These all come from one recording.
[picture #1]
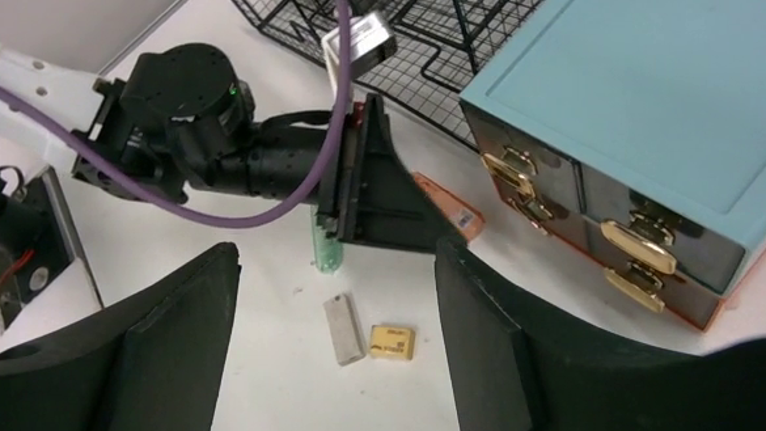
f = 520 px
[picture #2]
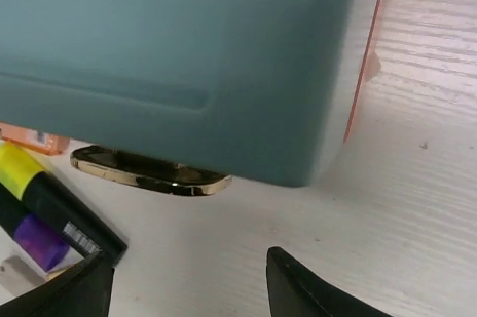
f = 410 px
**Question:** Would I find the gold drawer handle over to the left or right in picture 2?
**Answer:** left

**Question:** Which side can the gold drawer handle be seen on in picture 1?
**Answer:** right

